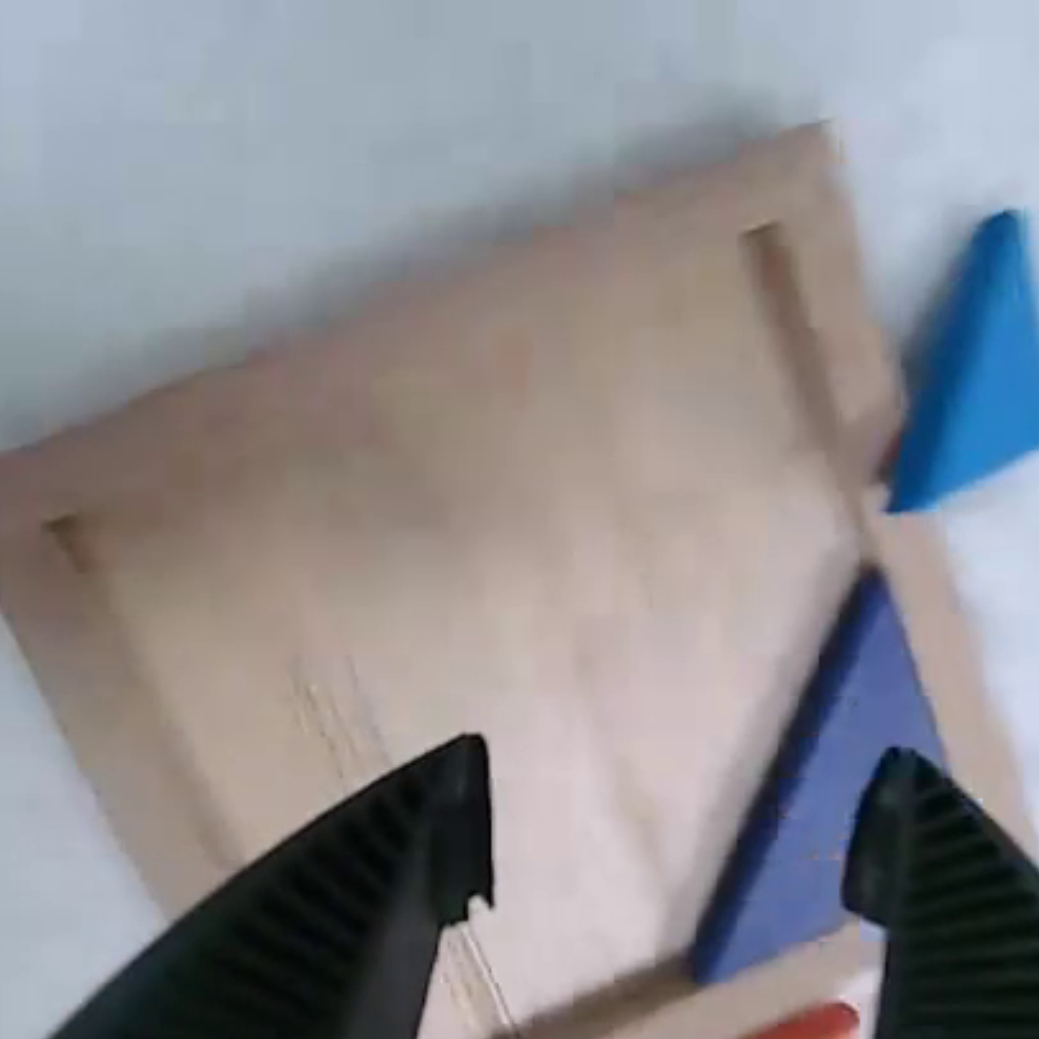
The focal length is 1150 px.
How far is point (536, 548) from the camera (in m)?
0.159
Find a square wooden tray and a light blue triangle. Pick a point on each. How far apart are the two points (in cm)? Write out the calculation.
Square wooden tray: pixel (551, 505), depth ≈ 15.8 cm
Light blue triangle: pixel (983, 408), depth ≈ 16.4 cm
Gap across the image ≈ 6.3 cm
Depth gap = 16.4 - 15.8 = 0.6 cm
Distance = √(gap across the image² + depth gap²) = √(6.3² + 0.6²) = 6.3 cm
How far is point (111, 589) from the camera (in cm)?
15.1
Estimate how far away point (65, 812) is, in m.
0.158
